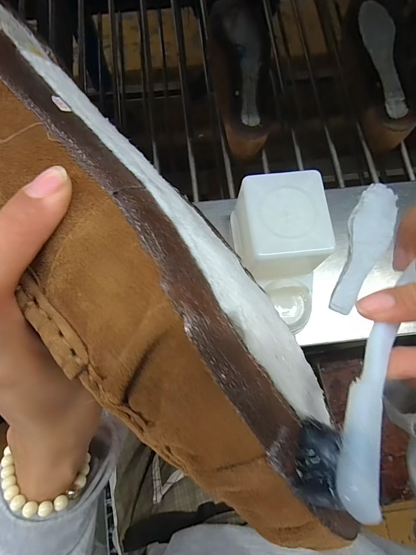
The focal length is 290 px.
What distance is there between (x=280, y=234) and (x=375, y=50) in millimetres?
428

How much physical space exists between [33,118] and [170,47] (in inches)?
68.35

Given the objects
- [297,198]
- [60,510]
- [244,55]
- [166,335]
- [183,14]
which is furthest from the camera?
[183,14]

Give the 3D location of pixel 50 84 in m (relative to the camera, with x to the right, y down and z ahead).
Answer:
(-0.063, -0.076, 0.118)

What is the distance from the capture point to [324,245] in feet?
1.090

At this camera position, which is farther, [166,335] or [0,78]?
[0,78]

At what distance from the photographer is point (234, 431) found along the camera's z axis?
0.256 ft

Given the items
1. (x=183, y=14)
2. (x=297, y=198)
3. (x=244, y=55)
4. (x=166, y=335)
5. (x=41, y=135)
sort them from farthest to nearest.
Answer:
(x=183, y=14) > (x=244, y=55) > (x=297, y=198) > (x=41, y=135) > (x=166, y=335)

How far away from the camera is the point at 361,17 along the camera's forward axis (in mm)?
539

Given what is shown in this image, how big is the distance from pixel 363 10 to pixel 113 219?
0.696 m

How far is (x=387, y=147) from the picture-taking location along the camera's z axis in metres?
0.523

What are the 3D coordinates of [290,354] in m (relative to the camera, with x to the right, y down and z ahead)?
(0.037, 0.035, 0.129)

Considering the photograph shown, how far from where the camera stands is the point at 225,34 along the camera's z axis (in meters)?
0.513

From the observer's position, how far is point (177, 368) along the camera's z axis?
0.079 metres

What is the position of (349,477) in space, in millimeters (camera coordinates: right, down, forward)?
(38, 54, 75)

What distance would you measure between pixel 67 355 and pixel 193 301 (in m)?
0.047

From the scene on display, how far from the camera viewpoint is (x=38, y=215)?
3.46 inches

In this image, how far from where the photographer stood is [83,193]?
0.100 meters

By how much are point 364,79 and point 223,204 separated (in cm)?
35.0

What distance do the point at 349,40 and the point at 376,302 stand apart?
0.631 meters

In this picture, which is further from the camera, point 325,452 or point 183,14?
point 183,14

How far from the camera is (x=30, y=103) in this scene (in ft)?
0.342

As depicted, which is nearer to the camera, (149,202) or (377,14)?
(149,202)
